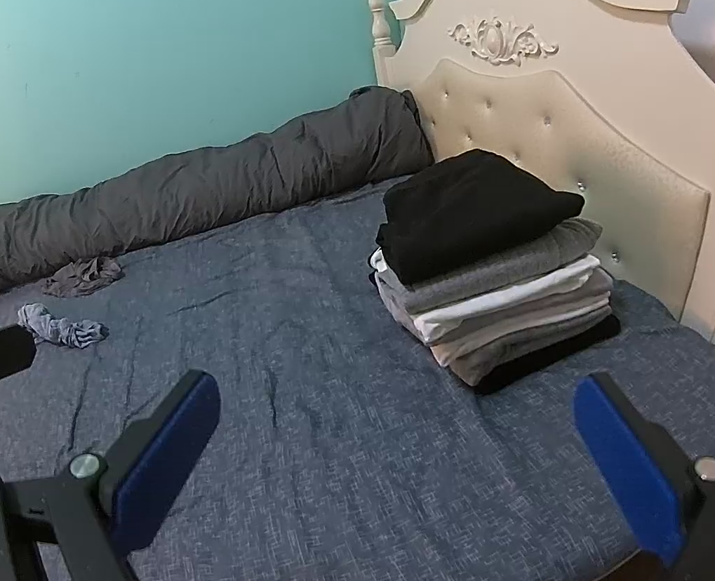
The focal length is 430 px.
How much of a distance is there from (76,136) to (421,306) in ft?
4.163

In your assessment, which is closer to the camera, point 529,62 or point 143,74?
point 529,62

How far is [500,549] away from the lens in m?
0.348

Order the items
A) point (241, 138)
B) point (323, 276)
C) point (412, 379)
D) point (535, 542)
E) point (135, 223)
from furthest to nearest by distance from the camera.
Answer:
1. point (241, 138)
2. point (135, 223)
3. point (323, 276)
4. point (412, 379)
5. point (535, 542)

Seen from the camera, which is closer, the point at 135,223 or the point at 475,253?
the point at 475,253

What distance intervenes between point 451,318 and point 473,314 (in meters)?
0.025

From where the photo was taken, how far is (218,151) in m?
1.191

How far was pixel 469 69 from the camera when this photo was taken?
2.678ft

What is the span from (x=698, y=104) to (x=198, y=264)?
0.998 meters

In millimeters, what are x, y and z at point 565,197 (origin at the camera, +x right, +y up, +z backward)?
(227, 100, -429)

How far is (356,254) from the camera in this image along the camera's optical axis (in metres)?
0.894

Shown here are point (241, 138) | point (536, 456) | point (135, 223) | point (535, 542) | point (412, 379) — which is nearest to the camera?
point (535, 542)

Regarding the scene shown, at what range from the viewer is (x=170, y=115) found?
3.882 ft

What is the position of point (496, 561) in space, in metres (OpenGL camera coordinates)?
(0.123, -0.260, -0.340)

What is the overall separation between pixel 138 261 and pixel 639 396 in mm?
1102

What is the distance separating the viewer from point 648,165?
1.602 feet

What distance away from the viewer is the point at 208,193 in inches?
44.32

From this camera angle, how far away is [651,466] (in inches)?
2.69

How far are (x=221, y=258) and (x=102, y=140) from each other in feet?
2.138

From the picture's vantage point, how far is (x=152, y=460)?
79 mm

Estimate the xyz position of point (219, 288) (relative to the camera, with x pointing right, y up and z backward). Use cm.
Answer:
(-28.3, 0.0, -86.5)

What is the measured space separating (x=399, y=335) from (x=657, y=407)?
384 millimetres

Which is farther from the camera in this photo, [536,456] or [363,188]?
[363,188]
